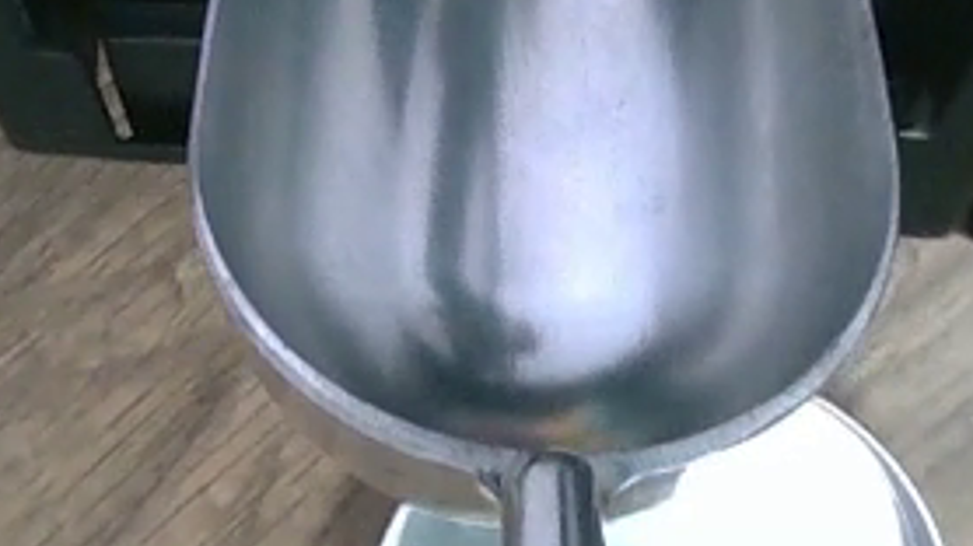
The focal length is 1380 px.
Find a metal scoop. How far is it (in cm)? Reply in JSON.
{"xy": [547, 166], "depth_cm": 11.3}
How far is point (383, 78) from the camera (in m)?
0.11
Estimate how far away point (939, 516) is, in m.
0.21
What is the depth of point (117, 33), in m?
0.15
